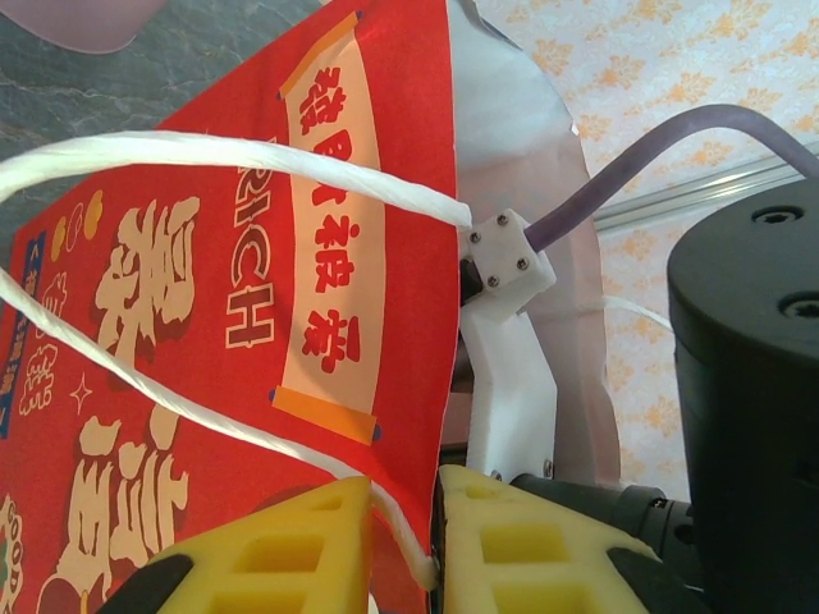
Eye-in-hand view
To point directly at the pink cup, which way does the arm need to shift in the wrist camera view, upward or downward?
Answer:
up
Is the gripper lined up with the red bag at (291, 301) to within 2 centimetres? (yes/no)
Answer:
no
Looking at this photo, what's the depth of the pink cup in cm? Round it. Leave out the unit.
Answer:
30
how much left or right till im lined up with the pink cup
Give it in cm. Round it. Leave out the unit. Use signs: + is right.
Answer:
-19
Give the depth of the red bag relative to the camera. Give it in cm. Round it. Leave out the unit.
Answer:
13
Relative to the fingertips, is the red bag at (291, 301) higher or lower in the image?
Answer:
higher
